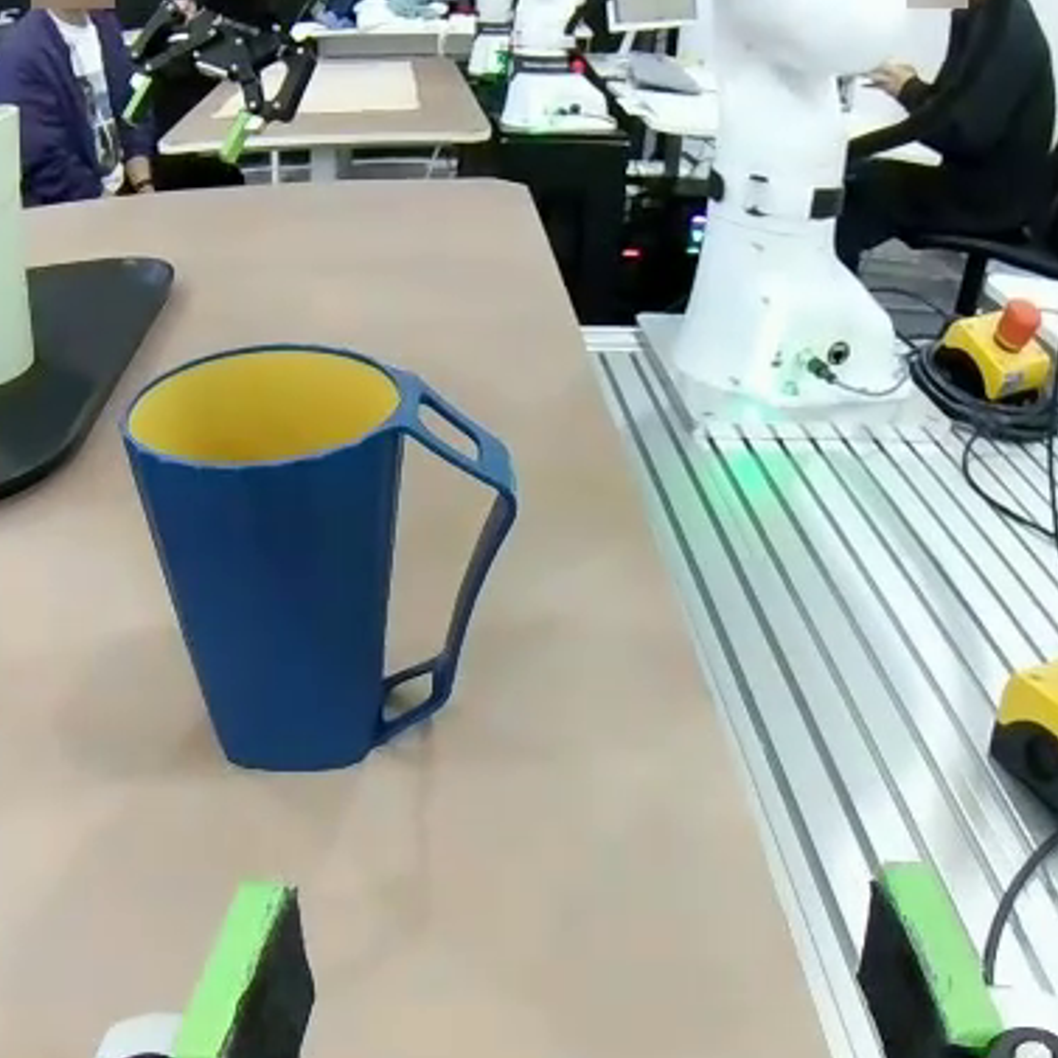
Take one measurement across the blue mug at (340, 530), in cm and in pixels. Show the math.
Physical span ≈ 12.8 cm
Edges: (283, 346), (403, 729)
Span in the image = sqrt((403 - 283)^2 + (729 - 346)^2) = 401 px
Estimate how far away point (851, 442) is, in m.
0.827
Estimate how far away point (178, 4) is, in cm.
65.6
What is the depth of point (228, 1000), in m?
0.102
